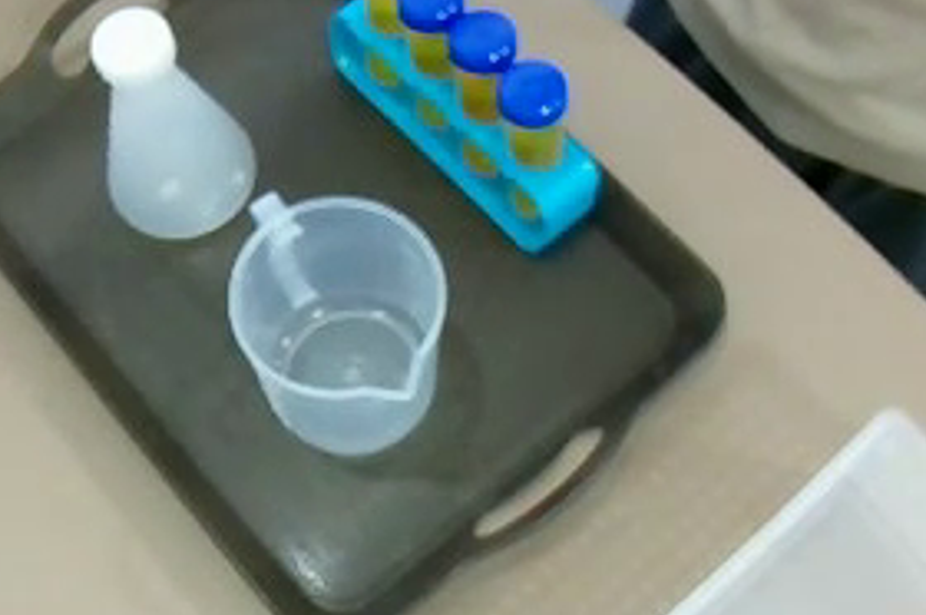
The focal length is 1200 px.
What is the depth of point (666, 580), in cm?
58.1
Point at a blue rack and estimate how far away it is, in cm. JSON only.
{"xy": [527, 203], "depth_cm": 61.2}
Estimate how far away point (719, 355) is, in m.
0.620
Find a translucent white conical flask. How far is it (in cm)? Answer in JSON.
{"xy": [176, 147], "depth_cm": 60.9}
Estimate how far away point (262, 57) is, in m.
0.708
